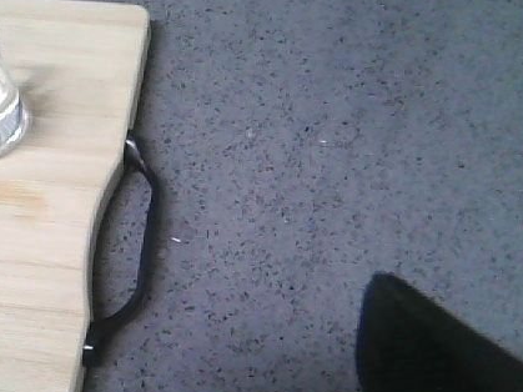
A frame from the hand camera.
How far must you still advance to be level with the black handle near (149, 245)? Give it in inches.
Approximately 5.9 inches.

